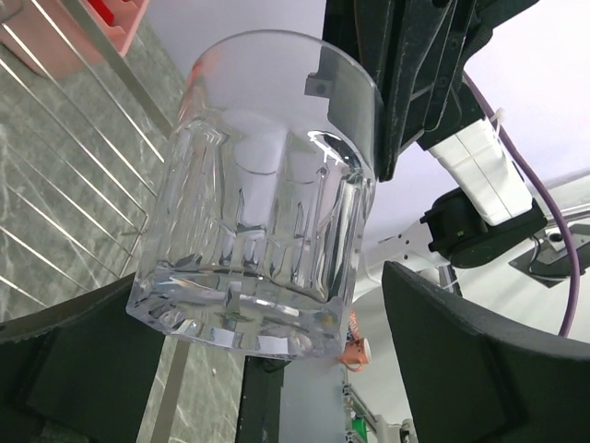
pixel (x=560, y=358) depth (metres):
0.05
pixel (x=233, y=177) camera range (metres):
0.09
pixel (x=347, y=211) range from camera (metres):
0.10
